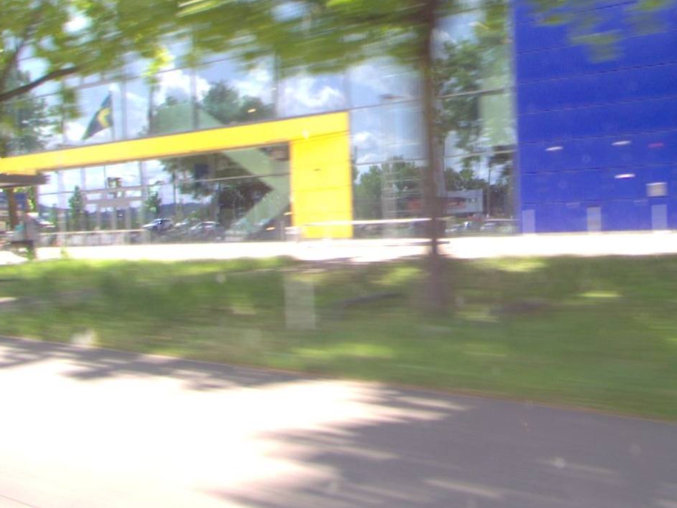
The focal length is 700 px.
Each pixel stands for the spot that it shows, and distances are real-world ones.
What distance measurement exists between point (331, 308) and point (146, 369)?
2.48 metres

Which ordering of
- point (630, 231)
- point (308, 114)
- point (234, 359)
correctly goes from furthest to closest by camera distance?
point (308, 114), point (630, 231), point (234, 359)

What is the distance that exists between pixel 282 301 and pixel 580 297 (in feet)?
14.7

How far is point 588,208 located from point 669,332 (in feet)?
55.0

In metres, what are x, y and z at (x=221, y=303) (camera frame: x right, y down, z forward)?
(-1.72, 0.70, 10.92)

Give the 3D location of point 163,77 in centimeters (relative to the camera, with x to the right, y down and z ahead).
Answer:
(-408, -403, 1729)

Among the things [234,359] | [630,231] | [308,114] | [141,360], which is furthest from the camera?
[308,114]

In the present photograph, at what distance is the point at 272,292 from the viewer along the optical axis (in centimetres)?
1135

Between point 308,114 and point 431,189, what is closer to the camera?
point 431,189

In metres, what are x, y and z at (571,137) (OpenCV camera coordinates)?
(8.00, -3.84, 23.20)

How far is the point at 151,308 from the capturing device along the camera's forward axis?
1022 cm

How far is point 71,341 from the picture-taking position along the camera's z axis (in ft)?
29.8

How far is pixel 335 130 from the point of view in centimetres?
2938

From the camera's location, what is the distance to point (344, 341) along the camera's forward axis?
7.59 meters

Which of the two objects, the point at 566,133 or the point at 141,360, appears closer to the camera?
the point at 141,360

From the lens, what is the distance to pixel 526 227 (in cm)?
2434

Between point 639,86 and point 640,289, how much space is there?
47.6 feet

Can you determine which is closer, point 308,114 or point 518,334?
point 518,334

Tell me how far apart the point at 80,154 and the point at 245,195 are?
1755 centimetres

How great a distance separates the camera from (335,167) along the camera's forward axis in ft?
97.8

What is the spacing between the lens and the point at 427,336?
7.53 m

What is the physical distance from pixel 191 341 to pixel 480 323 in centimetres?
319

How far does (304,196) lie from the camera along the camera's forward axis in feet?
104
